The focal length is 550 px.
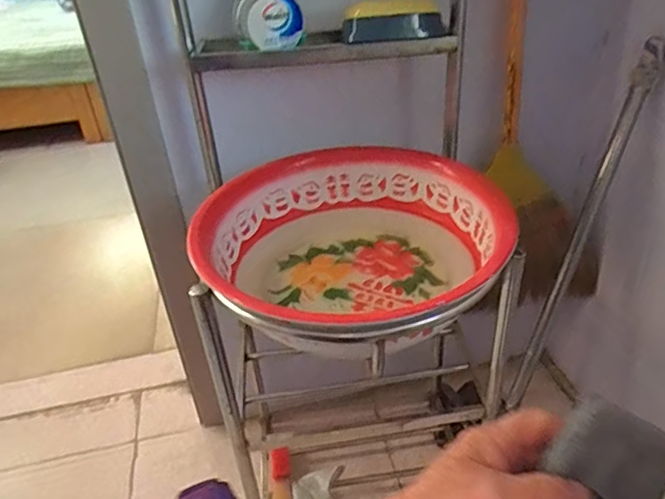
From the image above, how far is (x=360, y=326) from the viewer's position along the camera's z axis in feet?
1.752

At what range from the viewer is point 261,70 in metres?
0.766

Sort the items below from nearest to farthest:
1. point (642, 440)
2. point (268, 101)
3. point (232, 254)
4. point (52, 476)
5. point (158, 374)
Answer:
point (642, 440), point (232, 254), point (268, 101), point (52, 476), point (158, 374)

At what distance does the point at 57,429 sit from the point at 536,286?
107.2 cm

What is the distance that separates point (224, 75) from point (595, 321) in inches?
34.40

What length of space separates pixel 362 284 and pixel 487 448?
0.374 m

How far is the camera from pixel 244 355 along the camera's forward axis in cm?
92.4

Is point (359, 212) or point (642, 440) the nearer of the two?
point (642, 440)

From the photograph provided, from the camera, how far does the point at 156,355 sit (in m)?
1.376

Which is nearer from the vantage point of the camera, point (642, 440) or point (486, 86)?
point (642, 440)

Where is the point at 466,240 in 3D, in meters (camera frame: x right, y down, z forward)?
(0.182, -0.012, 0.737)

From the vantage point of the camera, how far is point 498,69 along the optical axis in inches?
33.51

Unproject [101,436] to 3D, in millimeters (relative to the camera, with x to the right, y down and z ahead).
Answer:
(-497, 401, 1201)

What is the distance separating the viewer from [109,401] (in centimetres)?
127.3

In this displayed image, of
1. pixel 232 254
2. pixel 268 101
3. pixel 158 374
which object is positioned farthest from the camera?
pixel 158 374

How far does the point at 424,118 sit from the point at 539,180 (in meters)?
0.235

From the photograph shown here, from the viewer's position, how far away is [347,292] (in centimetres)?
69.7

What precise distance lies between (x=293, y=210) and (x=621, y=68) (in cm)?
60.1

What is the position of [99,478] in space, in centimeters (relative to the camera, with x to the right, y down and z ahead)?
(-47.5, 46.8, 114.2)

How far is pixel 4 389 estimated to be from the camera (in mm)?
1342

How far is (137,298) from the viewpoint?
166.2 centimetres

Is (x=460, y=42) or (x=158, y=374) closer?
(x=460, y=42)

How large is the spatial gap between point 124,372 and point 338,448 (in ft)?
1.986
